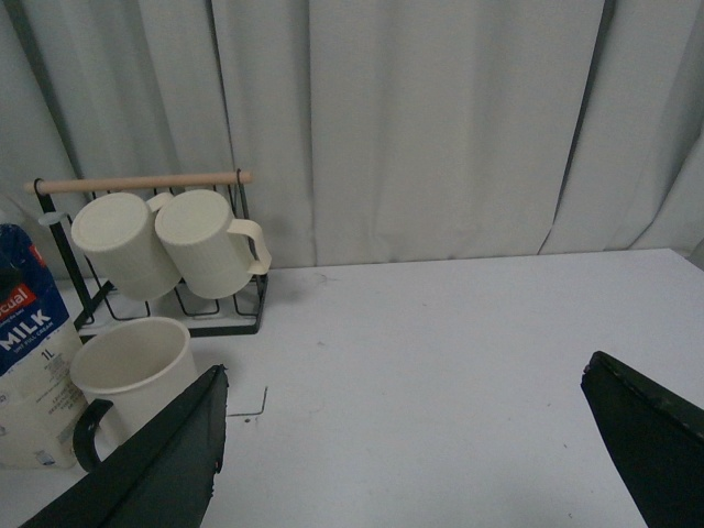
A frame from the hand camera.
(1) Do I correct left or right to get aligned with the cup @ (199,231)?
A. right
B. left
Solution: B.
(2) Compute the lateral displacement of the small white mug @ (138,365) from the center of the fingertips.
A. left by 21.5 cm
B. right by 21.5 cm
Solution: A.
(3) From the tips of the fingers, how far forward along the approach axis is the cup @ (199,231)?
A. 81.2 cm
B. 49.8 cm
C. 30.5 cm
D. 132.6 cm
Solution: C.
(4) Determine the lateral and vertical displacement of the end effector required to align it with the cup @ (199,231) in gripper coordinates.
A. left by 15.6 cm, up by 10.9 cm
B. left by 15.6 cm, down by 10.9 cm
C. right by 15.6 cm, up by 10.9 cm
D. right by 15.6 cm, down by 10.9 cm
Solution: B.
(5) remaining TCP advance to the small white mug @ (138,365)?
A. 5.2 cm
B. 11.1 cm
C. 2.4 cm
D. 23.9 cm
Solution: D.
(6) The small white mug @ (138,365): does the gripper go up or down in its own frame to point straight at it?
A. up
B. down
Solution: B.
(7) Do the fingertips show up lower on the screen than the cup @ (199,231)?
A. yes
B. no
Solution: A.
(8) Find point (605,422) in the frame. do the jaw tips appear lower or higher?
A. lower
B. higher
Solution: B.
